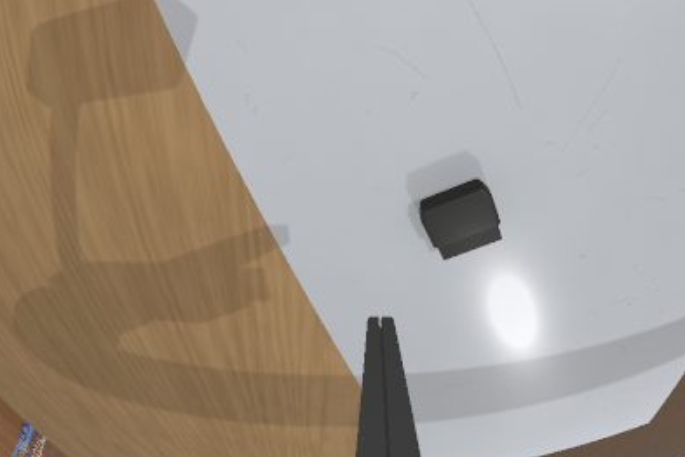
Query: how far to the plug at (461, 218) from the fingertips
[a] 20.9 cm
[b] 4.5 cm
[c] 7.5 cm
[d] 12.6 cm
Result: c
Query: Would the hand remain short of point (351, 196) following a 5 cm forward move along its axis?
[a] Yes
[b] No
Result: a
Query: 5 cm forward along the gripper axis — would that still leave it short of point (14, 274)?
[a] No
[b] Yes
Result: b
